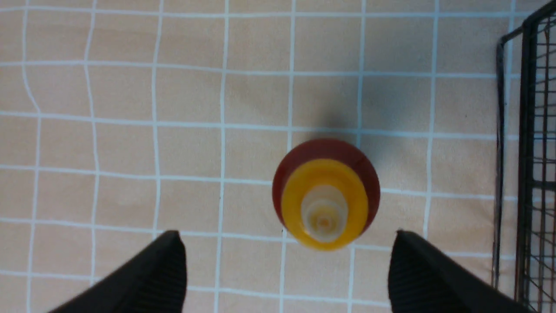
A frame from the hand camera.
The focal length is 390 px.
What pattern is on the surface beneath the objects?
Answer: The surface has a grid of thin, pale lines on a beige background.
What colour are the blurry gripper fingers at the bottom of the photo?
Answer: The gripper fingers are black.
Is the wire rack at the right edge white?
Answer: No, the wire rack at the right edge is black.
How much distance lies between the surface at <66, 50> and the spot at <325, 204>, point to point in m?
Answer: 0.264 m
